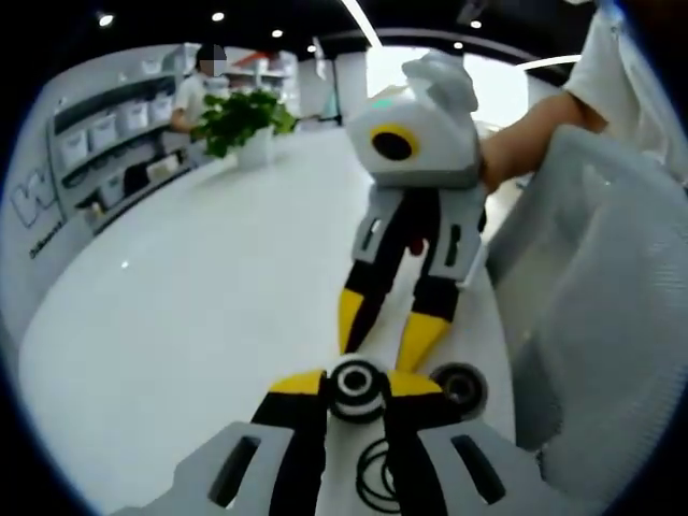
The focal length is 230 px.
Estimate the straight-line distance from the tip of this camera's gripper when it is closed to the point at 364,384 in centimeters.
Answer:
1.1

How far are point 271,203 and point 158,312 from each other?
26.9 cm

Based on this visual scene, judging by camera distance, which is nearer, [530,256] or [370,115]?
[370,115]

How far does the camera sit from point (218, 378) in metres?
0.137

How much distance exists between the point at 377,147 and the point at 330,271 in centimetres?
14.2

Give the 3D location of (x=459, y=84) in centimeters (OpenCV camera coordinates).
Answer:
(5.6, -9.2, 8.1)

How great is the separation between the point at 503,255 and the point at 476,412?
18.5cm

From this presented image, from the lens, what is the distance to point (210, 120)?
51.1cm

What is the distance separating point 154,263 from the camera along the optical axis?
0.269 meters

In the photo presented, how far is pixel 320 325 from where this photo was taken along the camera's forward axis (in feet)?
0.586

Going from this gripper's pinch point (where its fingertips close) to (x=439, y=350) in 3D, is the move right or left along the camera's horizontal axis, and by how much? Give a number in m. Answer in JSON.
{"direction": "right", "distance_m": 0.062}

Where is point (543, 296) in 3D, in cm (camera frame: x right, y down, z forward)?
(17.7, 3.0, 15.4)

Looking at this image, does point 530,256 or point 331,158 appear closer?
point 530,256

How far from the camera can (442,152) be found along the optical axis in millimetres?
102

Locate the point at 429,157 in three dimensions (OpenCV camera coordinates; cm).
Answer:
(4.2, -5.7, 10.8)

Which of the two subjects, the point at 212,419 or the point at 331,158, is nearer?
the point at 212,419

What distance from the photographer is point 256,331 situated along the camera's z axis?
0.174 m

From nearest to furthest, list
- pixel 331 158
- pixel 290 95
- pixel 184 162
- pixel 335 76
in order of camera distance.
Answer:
pixel 331 158 → pixel 335 76 → pixel 184 162 → pixel 290 95

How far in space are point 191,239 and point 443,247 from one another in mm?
374

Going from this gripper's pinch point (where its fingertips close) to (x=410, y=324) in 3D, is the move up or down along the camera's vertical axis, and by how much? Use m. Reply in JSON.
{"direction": "up", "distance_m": 0.025}

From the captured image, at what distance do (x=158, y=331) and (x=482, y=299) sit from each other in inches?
12.78

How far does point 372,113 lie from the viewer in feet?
0.320

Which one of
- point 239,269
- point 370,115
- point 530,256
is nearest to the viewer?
point 370,115

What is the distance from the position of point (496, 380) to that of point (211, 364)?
217 millimetres

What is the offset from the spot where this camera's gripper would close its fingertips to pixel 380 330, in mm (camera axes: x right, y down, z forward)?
(19, -7, 55)

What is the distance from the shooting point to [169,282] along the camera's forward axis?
0.760 ft

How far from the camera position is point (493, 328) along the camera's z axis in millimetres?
159
